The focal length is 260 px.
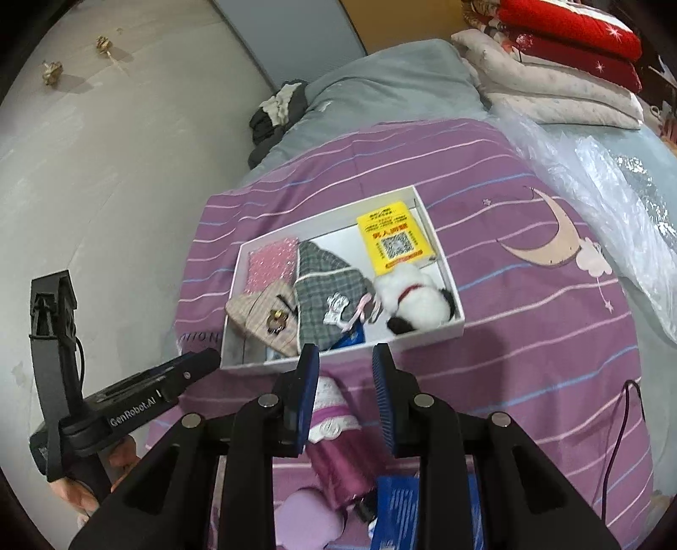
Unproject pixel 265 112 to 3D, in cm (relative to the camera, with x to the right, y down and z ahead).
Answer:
(-27.7, -59.8, 73.3)

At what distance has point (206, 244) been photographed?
43.6cm

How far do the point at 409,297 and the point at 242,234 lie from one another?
11.32 inches

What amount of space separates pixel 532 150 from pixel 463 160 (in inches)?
5.02

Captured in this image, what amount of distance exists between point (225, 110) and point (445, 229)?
31.71 inches

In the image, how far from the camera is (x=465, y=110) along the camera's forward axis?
46.1 cm

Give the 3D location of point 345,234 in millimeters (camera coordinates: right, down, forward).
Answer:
(2, -66, 346)

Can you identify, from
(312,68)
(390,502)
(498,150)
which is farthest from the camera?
(312,68)

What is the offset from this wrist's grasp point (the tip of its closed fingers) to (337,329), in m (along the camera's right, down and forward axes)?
(-0.008, 0.007, 0.117)

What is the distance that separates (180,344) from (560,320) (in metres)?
0.45

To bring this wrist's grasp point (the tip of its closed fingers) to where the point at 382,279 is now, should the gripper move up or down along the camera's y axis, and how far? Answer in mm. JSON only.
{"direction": "up", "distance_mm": 40}

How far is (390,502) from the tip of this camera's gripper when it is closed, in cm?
12.1

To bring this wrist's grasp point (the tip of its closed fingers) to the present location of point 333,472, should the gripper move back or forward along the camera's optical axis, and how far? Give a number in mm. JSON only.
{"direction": "forward", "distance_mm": 32}

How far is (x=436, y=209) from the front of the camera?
0.31 m

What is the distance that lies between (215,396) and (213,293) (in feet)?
0.53

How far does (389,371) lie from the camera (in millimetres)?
97

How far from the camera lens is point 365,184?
13.66 inches

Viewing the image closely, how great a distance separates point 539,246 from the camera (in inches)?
8.50

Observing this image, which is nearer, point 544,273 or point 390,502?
point 390,502

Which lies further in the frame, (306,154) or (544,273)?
(306,154)

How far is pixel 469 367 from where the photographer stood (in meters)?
0.20

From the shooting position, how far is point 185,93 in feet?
1.61

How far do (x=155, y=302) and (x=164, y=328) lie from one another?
2.43 inches

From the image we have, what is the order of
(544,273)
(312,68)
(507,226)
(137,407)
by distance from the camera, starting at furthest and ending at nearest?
1. (312,68)
2. (507,226)
3. (544,273)
4. (137,407)

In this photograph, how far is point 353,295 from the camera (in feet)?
0.82

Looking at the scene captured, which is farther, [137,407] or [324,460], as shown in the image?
[324,460]

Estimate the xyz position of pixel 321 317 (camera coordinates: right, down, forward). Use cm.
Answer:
(-2.2, 3.3, 24.9)
